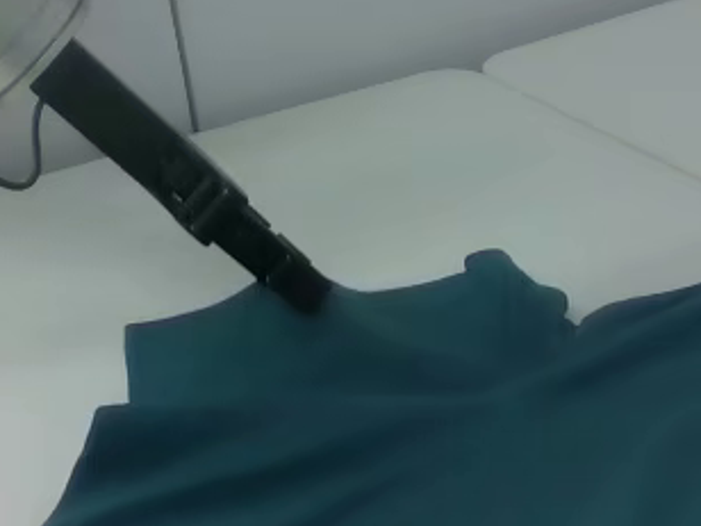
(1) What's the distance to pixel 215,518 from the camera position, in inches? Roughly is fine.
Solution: 18 inches
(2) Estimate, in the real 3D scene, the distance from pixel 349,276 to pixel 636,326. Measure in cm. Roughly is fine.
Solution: 14 centimetres
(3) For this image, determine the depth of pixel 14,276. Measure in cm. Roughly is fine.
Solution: 68 centimetres
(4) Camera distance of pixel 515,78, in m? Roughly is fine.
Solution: 0.83 metres
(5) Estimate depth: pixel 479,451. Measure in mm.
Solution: 483 millimetres
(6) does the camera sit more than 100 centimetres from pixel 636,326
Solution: nope
